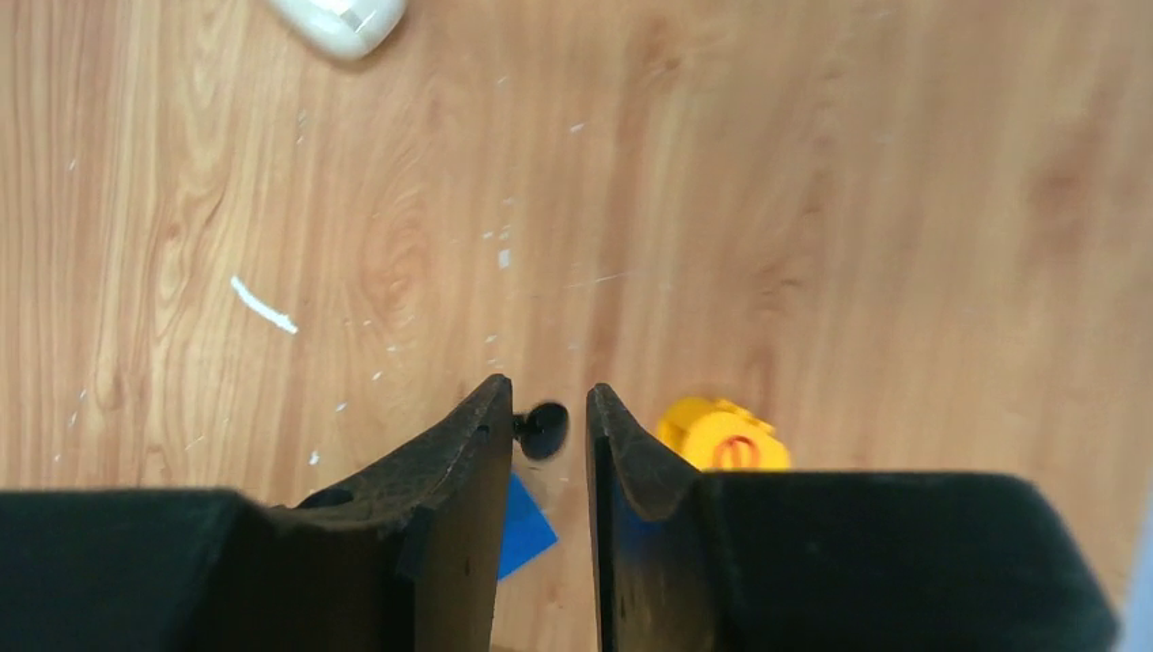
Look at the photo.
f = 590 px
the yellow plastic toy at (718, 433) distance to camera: 28.2 cm
